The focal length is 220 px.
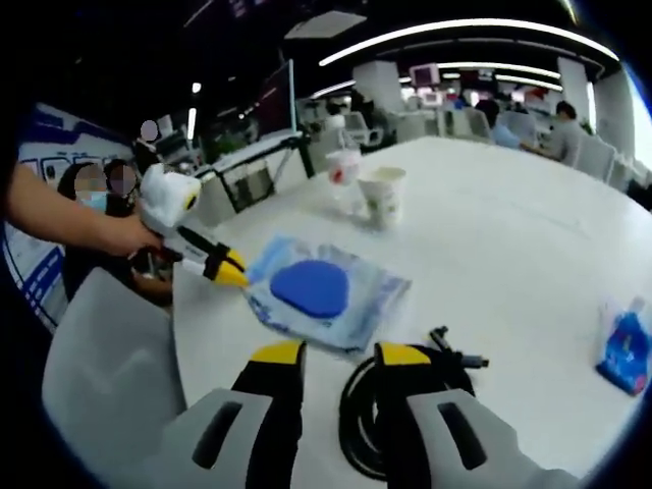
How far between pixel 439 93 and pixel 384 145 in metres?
1.309

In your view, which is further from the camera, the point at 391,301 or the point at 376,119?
the point at 376,119

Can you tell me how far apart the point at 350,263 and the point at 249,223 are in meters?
0.310

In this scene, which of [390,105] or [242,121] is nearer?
[242,121]

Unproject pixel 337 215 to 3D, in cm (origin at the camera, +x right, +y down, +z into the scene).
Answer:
(0.4, -6.1, 40.1)

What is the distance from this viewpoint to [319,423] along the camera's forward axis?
5.07 inches

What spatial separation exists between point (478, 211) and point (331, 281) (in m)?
0.278

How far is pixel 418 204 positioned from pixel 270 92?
64.3 cm

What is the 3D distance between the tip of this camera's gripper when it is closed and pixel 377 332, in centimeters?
7.4

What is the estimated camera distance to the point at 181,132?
3.099 meters

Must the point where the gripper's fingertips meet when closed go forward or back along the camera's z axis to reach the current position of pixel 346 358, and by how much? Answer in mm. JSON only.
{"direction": "forward", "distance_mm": 48}

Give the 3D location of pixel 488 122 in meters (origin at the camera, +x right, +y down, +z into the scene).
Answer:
(1.330, -1.089, 1.286)

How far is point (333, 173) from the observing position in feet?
1.149

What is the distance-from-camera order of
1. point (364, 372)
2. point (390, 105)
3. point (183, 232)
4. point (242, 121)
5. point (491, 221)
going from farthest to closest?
point (390, 105)
point (242, 121)
point (491, 221)
point (183, 232)
point (364, 372)

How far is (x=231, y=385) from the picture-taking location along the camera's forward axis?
0.165 meters

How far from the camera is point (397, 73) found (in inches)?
155.10

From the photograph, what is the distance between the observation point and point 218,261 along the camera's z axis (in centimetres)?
25.6

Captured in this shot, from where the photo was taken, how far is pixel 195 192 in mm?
218

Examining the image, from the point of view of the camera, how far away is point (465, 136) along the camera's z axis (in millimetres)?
3795

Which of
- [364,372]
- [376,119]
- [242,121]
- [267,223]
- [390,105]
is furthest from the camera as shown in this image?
[390,105]

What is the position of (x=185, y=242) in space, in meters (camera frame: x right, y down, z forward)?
(-0.198, -0.007, 0.236)

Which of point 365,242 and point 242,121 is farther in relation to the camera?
point 242,121

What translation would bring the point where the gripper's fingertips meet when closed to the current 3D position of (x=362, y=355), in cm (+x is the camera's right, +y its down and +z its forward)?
(1.3, 4.0, 4.7)

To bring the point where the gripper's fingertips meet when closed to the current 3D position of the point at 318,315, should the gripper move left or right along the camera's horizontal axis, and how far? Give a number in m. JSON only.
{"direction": "left", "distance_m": 0.029}

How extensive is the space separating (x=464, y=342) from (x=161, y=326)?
38.7 centimetres

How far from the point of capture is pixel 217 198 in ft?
5.060

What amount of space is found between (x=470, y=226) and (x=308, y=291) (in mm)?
254
